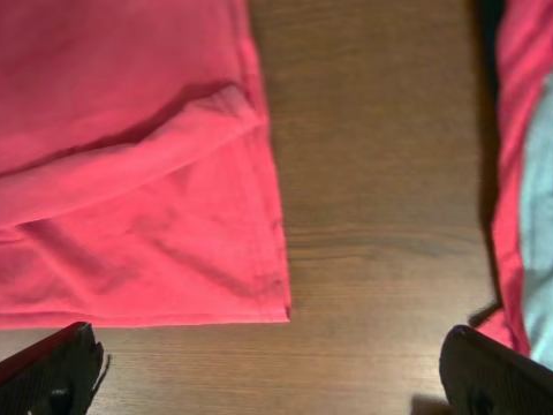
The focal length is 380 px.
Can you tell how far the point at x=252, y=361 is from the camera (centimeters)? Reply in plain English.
Its depth is about 29.3 centimetres.

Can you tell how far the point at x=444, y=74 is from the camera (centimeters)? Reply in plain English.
Its depth is about 25.4 centimetres.

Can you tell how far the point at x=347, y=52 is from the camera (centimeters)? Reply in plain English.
Its depth is about 26.3 centimetres.

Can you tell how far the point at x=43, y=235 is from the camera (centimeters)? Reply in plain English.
Its depth is about 30.2 centimetres.

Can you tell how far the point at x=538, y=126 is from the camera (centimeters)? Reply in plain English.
Its depth is about 21.8 centimetres.

